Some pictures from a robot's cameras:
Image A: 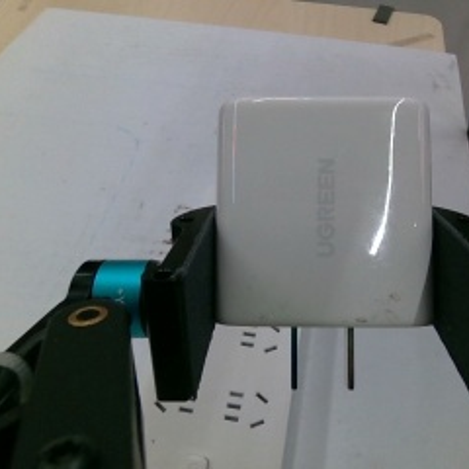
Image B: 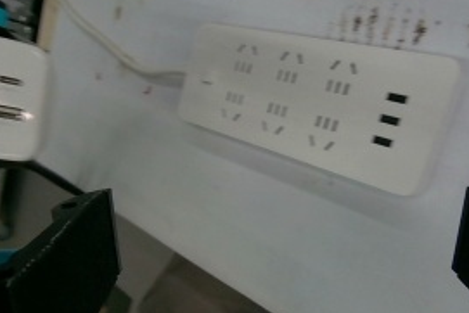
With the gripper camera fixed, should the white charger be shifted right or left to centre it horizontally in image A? left
